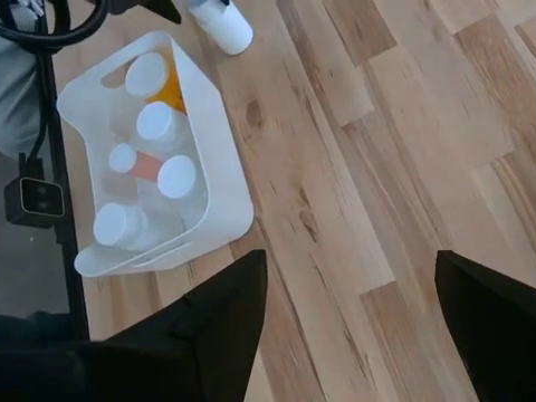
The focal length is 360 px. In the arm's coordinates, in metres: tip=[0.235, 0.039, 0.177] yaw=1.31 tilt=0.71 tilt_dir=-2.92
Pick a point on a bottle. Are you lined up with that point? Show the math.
Bottle: at (131, 229)
Spot straight below the gripper: (426, 284)
Gap right in the picture ≈ -0.224 m
Gap up in the picture ≈ 0.042 m
Picture right, in the arm's axes = (cos(yaw), sin(yaw)) = (cos(1.31), sin(1.31)) = (0.258, 0.966)
Picture up, in the arm's axes = (-sin(yaw), cos(yaw)) = (-0.966, 0.258)
Move = gap right * picture right + gap up * picture up = -0.224 * (0.258, 0.966) + 0.042 * (-0.966, 0.258) = (-0.098, -0.206) m
New position = tip + move = (0.235, 0.039) + (-0.098, -0.206) = (0.137, -0.167) m
Length of the move = sqrt((-0.098)^2 + (-0.206)^2) = 0.228 m
Lined up (within 0.02 m)? 0.228 >= 0.02, so no
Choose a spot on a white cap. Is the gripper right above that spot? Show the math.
White cap: at (178, 172)
Spot straight below the gripper: (426, 284)
Gap right in the picture ≈ -0.177 m
Gap up in the picture ≈ 0.084 m
Picture right, in the arm's axes = (cos(yaw), sin(yaw)) = (cos(1.31), sin(1.31)) = (0.258, 0.966)
Picture up, in the arm's axes = (-sin(yaw), cos(yaw)) = (-0.966, 0.258)
Move = gap right * picture right + gap up * picture up = -0.177 * (0.258, 0.966) + 0.084 * (-0.966, 0.258) = (-0.127, -0.149) m
New position = tip + move = (0.235, 0.039) + (-0.127, -0.149) = (0.108, -0.110) m
Length of the move = sqrt((-0.127)^2 + (-0.149)^2) = 0.196 m
Lined up (within 0.02 m)? 0.196 >= 0.02, so no
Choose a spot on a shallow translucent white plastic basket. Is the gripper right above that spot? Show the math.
Shallow translucent white plastic basket: at (88, 99)
Spot straight below the gripper: (426, 284)
Gap right in the picture ≈ -0.297 m
Gap up in the picture ≈ 0.173 m
Picture right, in the arm's axes = (cos(yaw), sin(yaw)) = (cos(1.31), sin(1.31)) = (0.258, 0.966)
Picture up, in the arm's axes = (-sin(yaw), cos(yaw)) = (-0.966, 0.258)
Move = gap right * picture right + gap up * picture up = -0.297 * (0.258, 0.966) + 0.173 * (-0.966, 0.258) = (-0.244, -0.242) m
New position = tip + move = (0.235, 0.039) + (-0.244, -0.242) = (-0.009, -0.203) m
Length of the move = sqrt((-0.244)^2 + (-0.242)^2) = 0.344 m
Lined up (within 0.02 m)? 0.344 >= 0.02, so no
